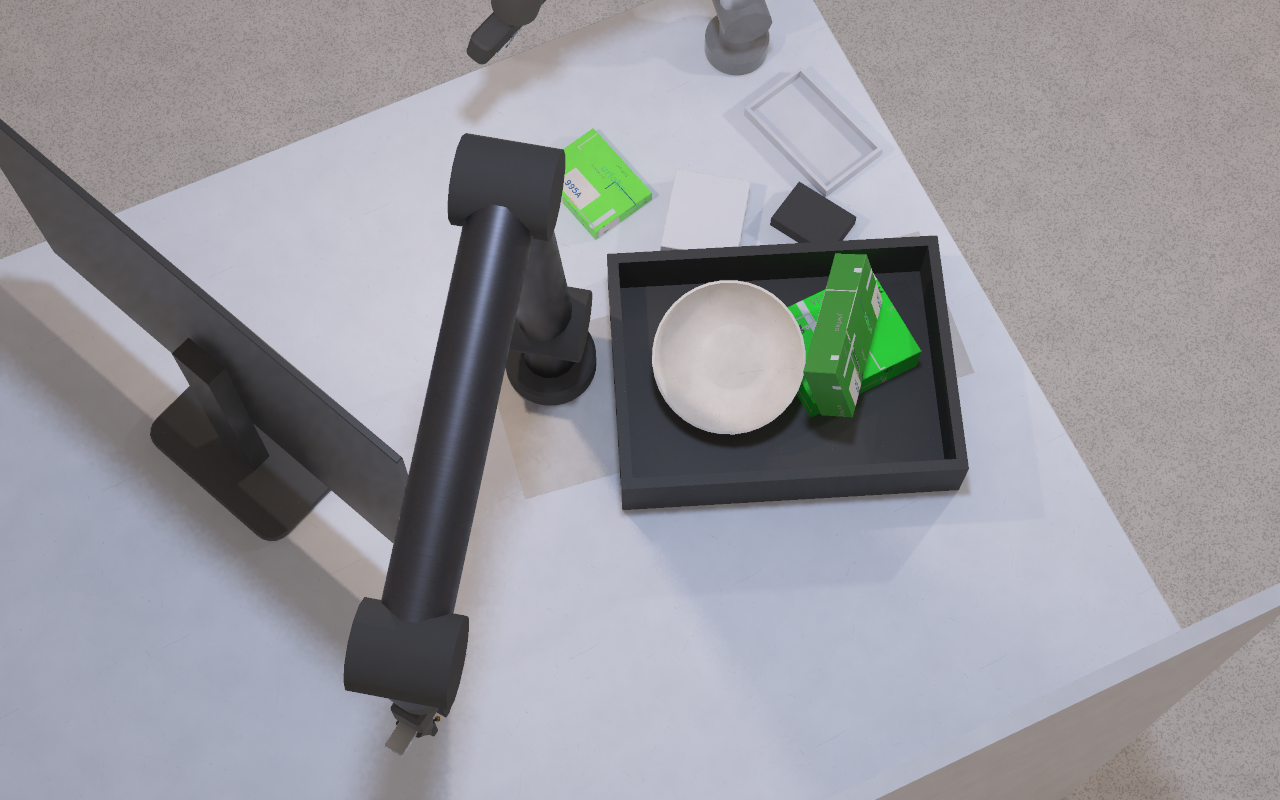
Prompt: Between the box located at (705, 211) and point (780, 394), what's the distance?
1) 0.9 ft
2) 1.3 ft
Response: 1

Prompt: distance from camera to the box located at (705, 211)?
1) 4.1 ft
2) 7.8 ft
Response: 2

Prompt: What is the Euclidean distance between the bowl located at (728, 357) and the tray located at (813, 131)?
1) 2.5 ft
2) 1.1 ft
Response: 2

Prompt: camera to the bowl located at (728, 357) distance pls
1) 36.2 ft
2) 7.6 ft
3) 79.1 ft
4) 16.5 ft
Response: 2

